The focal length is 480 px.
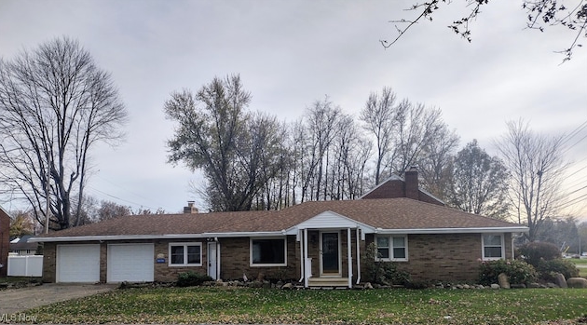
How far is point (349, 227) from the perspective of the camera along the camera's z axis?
20.8m

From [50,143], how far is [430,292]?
1100 inches

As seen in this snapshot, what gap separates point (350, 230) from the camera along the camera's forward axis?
70.8 feet

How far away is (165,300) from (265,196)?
26539 mm

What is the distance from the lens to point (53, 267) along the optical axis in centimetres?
2518

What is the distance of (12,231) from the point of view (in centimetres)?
5452

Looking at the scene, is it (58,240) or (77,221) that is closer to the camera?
(58,240)

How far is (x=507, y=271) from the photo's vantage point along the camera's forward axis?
19524 millimetres

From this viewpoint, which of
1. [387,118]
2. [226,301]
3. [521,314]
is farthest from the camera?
[387,118]

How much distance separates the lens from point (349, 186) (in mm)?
42160

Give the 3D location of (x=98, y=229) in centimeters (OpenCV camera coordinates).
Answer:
(-1041, 358, 2559)

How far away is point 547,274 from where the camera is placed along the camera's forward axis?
20.8 m

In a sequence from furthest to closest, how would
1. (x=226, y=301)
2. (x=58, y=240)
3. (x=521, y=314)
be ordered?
(x=58, y=240) → (x=226, y=301) → (x=521, y=314)

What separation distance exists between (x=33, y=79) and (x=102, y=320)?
25.1 m

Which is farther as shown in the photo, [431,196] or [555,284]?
[431,196]

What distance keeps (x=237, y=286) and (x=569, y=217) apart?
37061 mm

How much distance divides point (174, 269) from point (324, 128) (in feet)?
71.6

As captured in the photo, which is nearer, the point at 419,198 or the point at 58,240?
the point at 58,240

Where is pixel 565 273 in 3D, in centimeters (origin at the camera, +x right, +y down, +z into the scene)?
(1181, 482, 2087)

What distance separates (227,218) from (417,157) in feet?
67.1

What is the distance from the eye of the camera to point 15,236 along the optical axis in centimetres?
5671

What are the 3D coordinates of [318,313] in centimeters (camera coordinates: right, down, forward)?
(68, 416, 1323)

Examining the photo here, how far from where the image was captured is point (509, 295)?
1621 cm
